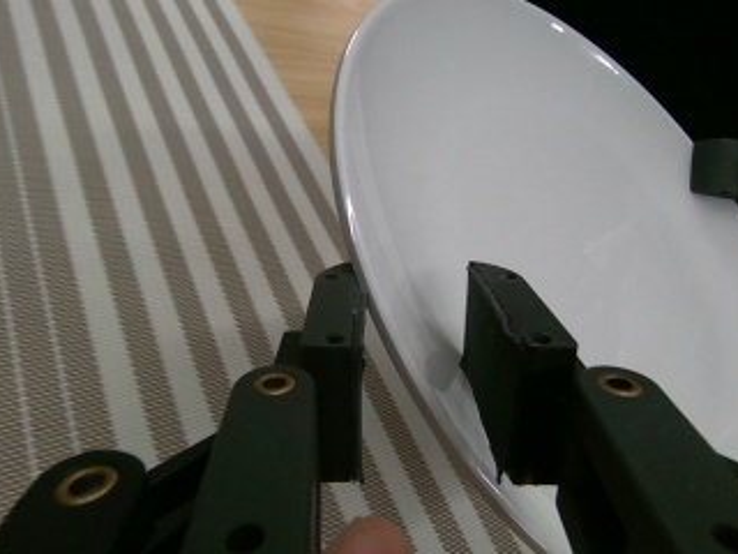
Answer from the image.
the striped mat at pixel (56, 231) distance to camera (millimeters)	211
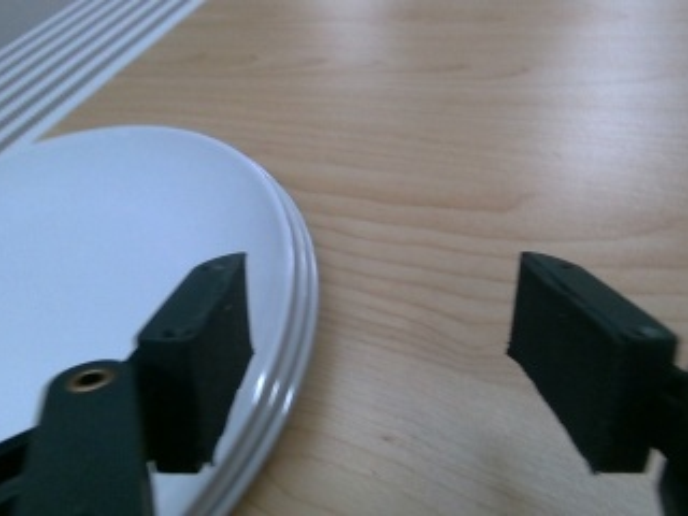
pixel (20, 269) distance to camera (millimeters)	191
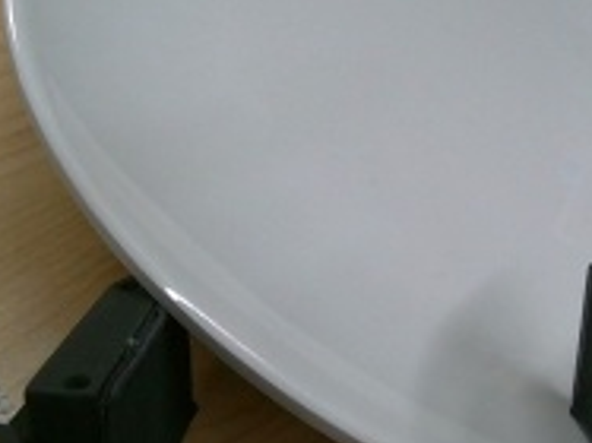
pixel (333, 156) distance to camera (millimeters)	132
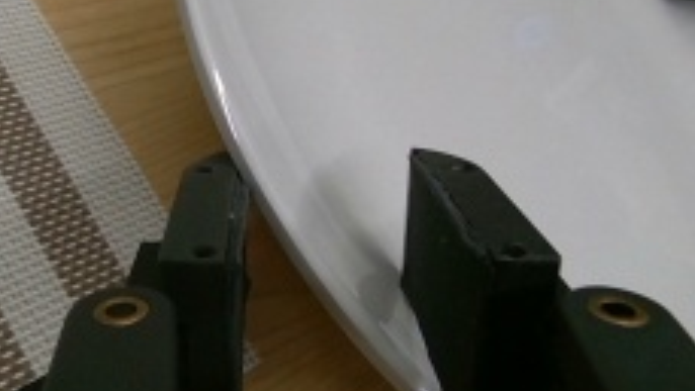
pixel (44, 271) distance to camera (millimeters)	110
